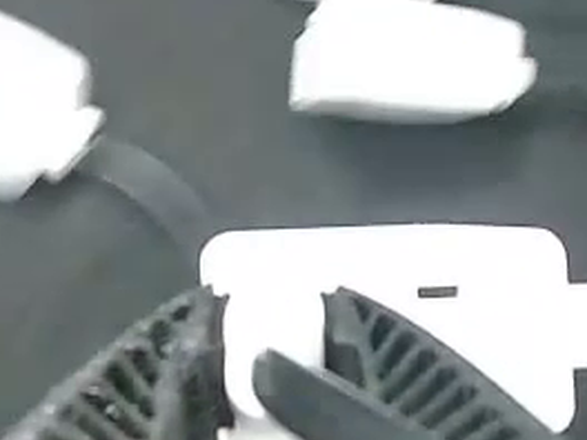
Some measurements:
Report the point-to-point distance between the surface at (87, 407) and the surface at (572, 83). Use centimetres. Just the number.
20.2

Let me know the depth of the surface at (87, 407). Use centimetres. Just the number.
10.2

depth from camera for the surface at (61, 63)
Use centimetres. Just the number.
24.6

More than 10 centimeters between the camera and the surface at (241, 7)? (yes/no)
Yes

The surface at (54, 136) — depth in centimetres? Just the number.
24.6

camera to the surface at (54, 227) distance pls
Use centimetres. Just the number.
24.5

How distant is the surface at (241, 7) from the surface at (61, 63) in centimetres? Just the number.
5.3

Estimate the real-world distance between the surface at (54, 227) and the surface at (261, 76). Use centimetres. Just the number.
6.5

